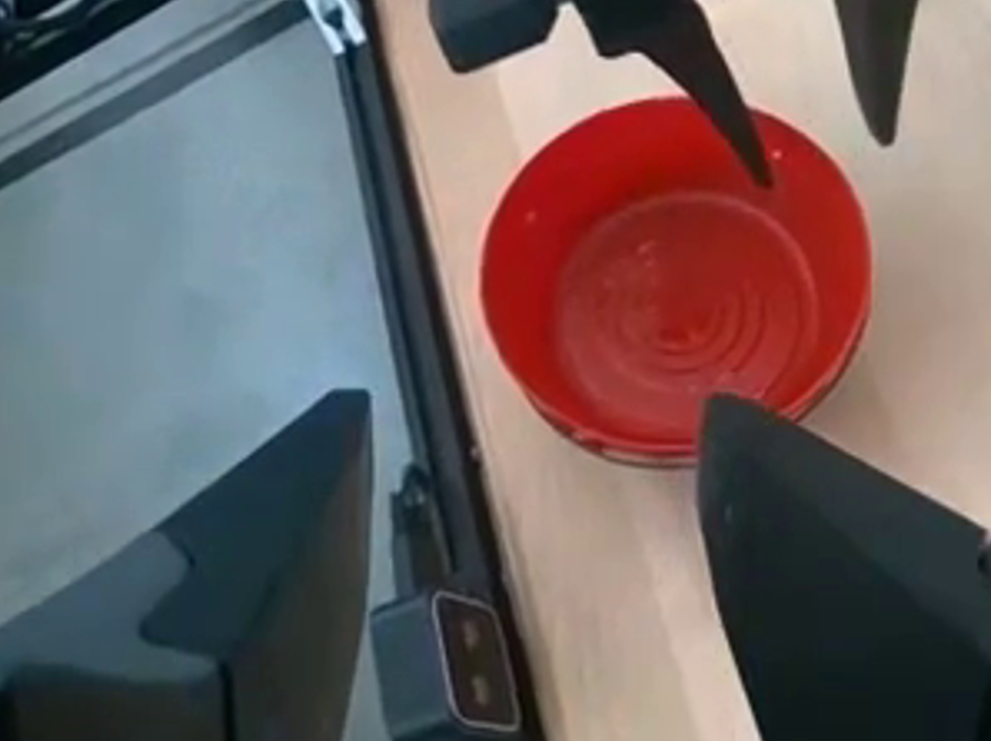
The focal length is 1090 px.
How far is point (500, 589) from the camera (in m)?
0.41
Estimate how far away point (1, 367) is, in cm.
199.1
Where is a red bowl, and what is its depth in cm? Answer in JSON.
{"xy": [680, 280], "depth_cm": 39.0}
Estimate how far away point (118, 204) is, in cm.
203.3
